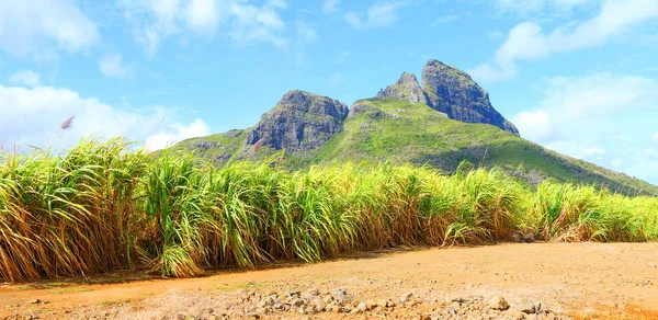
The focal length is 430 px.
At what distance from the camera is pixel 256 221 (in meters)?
4.92

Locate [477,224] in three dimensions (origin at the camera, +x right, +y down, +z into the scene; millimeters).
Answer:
(2368, 1022, 6898)

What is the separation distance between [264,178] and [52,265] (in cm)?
228

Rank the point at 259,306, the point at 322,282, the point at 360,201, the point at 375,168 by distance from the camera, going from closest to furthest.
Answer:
the point at 259,306 → the point at 322,282 → the point at 360,201 → the point at 375,168

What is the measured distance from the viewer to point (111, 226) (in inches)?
173

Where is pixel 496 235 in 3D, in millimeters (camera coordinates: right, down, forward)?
(2751, 1236, 7121)

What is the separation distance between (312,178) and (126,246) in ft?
7.62

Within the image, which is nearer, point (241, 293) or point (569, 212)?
point (241, 293)

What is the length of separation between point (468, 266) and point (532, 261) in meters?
1.02

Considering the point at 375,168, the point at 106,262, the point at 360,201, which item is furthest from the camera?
the point at 375,168

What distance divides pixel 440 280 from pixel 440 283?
0.17m

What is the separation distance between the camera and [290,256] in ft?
16.6

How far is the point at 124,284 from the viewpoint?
390cm

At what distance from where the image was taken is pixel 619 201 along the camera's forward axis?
9391 millimetres

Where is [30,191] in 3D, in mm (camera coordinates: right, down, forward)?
(-2744, 287, 3975)

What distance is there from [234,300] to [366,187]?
3.36m

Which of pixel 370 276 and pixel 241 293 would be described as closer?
pixel 241 293

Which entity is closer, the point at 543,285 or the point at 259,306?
the point at 259,306

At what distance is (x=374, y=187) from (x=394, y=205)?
39 centimetres

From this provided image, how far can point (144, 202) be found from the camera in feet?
15.3

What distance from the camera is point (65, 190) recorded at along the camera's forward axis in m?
4.02

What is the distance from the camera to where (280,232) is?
197 inches

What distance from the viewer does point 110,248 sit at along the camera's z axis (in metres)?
4.46
